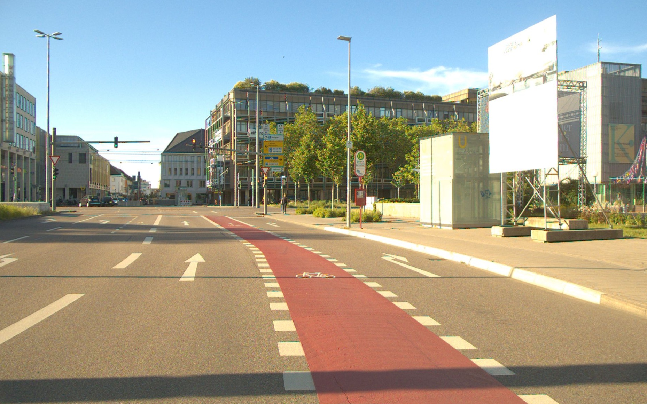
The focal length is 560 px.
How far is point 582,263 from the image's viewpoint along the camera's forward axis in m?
12.4

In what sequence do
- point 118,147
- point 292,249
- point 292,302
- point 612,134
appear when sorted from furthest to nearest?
1. point 612,134
2. point 118,147
3. point 292,249
4. point 292,302

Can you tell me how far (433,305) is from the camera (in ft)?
26.8

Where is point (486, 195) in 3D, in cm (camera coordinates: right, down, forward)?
(747, -29, 2574)

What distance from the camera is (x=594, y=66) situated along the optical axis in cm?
5335

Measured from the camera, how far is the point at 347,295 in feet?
29.0

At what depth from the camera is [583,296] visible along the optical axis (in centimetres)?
914

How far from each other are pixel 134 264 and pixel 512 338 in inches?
340

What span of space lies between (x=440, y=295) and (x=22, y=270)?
7.92 m

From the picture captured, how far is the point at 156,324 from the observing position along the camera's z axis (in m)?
6.70

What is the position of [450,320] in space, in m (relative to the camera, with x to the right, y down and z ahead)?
(1.61, 1.43, 7.13)

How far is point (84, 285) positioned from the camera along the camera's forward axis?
9352mm

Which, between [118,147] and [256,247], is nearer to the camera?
[256,247]

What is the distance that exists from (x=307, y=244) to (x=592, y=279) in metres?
10.0

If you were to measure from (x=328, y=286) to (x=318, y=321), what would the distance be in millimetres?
2627

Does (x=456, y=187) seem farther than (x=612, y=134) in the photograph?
No

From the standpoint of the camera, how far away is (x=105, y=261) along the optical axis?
41.9ft

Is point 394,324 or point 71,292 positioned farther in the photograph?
point 71,292

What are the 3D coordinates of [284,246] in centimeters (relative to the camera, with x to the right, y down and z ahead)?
(-121, 131, 1752)

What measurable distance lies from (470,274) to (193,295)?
5.77 meters

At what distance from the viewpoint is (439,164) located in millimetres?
26562

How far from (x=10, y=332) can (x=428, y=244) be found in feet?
41.3

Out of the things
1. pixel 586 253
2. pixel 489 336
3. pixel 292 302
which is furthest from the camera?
pixel 586 253
